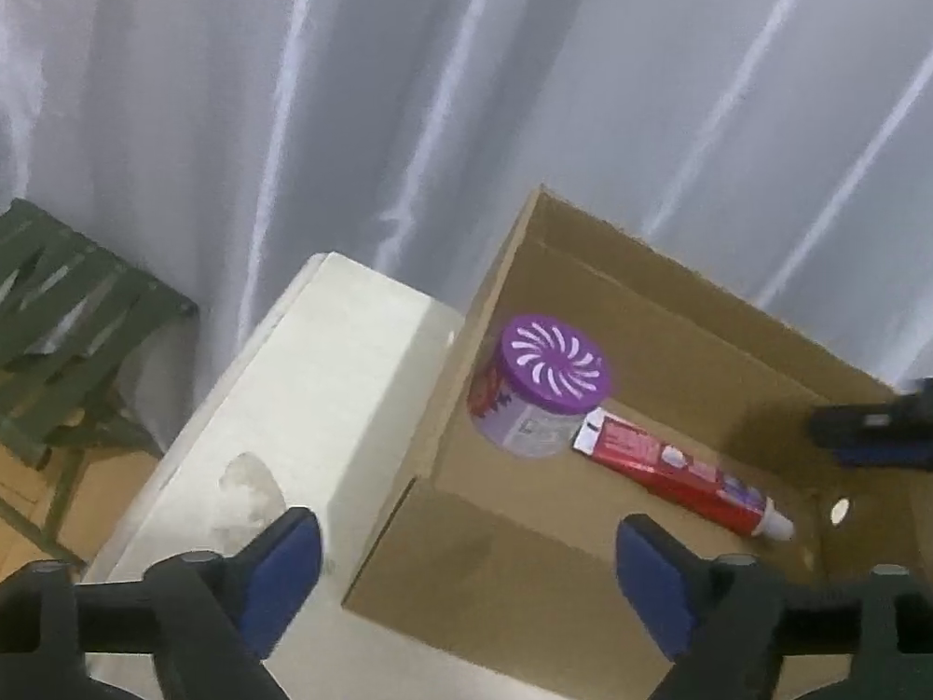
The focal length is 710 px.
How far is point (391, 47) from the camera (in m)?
0.484
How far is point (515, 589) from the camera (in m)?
0.244
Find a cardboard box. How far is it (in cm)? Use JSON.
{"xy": [491, 556], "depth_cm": 23.3}
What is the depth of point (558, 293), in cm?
39.5
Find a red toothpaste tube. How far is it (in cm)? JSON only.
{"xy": [615, 444], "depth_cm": 38.8}
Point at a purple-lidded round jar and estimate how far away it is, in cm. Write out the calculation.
Pixel: (542, 376)
Edge pixels: (505, 448), (574, 329)
Apparent size = √((574 − 505)² + (448 − 329)²) = 138 px
Physical size ≈ 7.3 cm
Depth = focal length × physical size ÷ apparent size = 710 × 7.3 ÷ 138 = 37.6 cm
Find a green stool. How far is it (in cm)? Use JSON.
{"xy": [25, 325], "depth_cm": 58.1}
